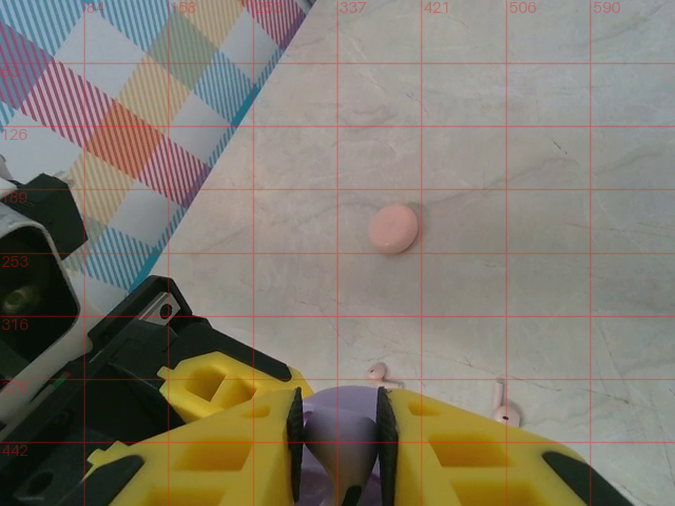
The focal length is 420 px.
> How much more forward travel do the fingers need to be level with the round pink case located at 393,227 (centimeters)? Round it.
29 centimeters
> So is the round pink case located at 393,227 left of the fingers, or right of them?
Right
